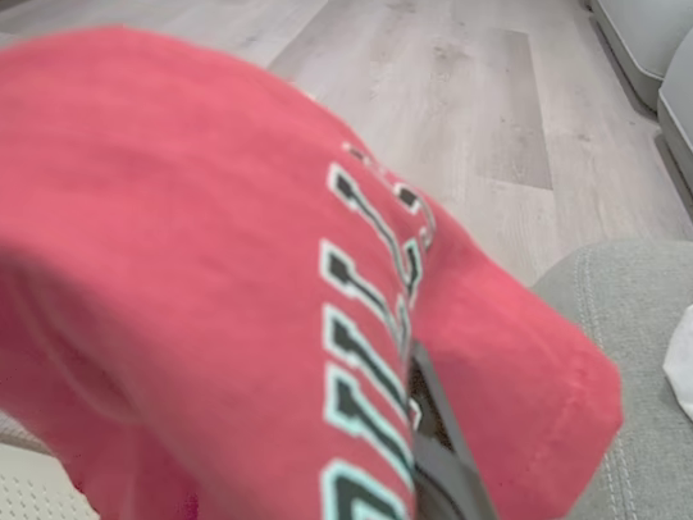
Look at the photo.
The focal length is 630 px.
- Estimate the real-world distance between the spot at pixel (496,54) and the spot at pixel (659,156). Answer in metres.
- 0.77 metres.
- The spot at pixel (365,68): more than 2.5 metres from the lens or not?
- No.
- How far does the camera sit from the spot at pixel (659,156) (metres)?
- 1.58 metres.
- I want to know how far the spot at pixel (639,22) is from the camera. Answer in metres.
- 1.86 metres.
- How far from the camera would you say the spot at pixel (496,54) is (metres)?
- 2.15 metres.
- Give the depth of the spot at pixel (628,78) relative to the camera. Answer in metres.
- 1.95 metres.
